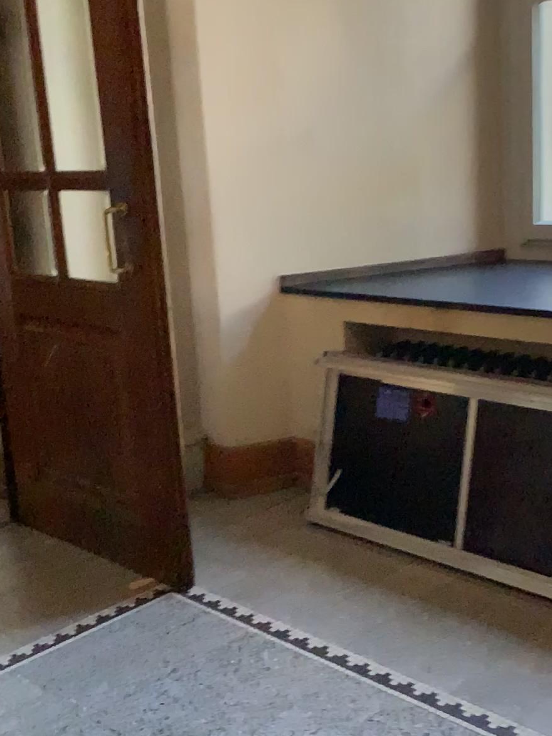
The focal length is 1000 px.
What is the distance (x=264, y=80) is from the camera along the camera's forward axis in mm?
4069

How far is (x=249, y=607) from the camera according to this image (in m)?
3.31

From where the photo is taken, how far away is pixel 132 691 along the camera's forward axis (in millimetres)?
2855

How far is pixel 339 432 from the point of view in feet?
12.9

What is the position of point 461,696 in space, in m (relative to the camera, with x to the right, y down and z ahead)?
(0.50, 0.88, 2.71)

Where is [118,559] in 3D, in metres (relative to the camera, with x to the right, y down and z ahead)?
(-0.58, 0.70, 3.72)

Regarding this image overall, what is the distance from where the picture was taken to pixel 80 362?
3.71m

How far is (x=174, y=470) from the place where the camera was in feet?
11.3

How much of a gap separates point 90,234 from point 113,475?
92cm

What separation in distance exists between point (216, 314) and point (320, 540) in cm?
109

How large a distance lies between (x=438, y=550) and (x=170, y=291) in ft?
5.25

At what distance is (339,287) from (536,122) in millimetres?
1166

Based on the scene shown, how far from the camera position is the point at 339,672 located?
2876mm

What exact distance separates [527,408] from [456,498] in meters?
0.44

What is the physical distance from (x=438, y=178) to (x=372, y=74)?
1.79 feet

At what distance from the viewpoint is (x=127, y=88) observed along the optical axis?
317cm

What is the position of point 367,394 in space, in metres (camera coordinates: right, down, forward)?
(0.35, 0.10, 3.85)

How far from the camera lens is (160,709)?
275cm
